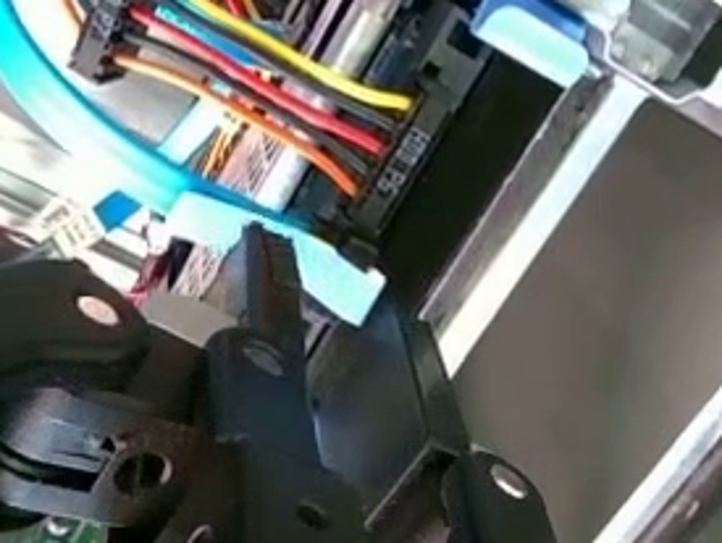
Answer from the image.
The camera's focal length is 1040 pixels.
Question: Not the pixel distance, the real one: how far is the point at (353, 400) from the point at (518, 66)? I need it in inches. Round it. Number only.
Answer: 2

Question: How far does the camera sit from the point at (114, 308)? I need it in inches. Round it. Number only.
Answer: 4

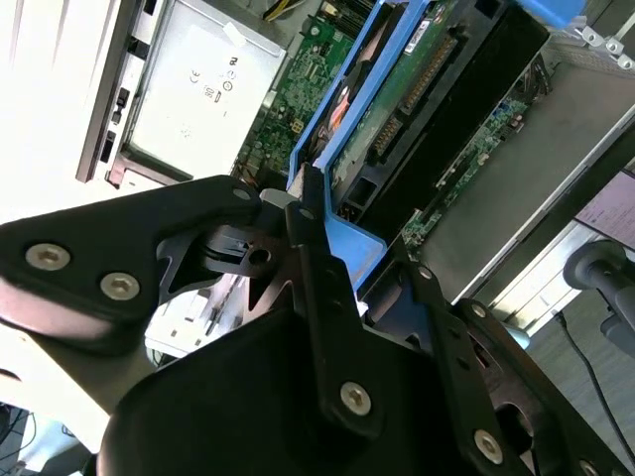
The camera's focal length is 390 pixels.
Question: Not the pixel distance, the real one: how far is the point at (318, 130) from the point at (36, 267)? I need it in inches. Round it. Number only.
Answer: 6

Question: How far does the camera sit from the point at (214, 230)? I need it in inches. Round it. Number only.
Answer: 4

